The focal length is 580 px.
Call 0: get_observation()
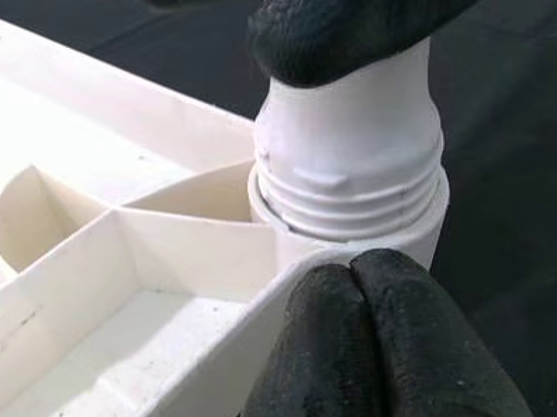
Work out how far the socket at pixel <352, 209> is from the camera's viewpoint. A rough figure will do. 14 centimeters from the camera.
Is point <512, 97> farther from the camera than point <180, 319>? yes
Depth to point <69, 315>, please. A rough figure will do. I'd estimate 18 centimeters.
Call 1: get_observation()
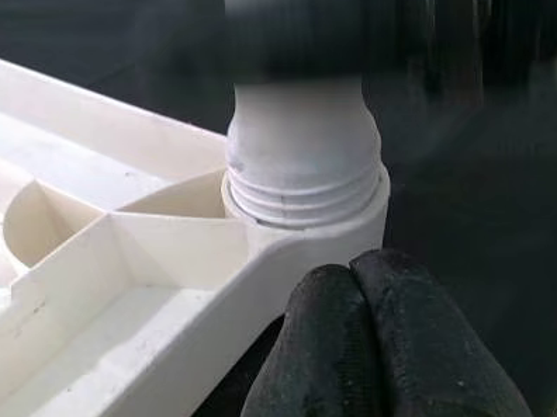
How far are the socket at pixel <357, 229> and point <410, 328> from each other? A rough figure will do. That's roughly 12 centimeters.
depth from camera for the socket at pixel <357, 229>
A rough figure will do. I'd say 19 centimeters.
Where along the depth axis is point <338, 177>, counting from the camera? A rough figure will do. 17 centimeters or so.
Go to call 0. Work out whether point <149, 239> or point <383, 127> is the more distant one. Point <149, 239> lies farther out.
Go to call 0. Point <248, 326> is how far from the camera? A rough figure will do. The camera is 14 centimeters from point <248, 326>.
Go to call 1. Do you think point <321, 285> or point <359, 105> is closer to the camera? The closer one is point <321, 285>.
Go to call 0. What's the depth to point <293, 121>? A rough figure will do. About 14 centimeters.
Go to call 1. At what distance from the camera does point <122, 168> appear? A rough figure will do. Roughly 26 centimeters.
